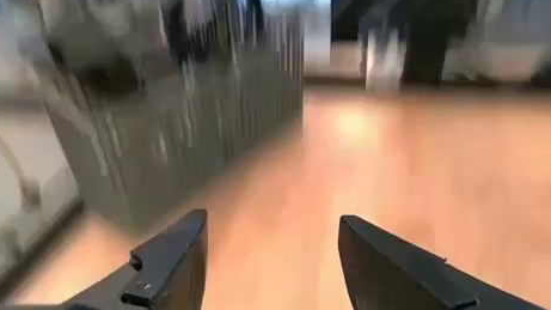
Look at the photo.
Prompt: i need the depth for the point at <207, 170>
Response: roughly 41 cm

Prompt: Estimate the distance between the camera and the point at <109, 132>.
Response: roughly 30 cm

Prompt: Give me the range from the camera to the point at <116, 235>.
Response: roughly 38 cm

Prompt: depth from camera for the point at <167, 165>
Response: roughly 36 cm

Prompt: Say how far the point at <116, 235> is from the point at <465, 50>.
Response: roughly 55 cm

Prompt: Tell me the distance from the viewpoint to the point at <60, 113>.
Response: roughly 31 cm

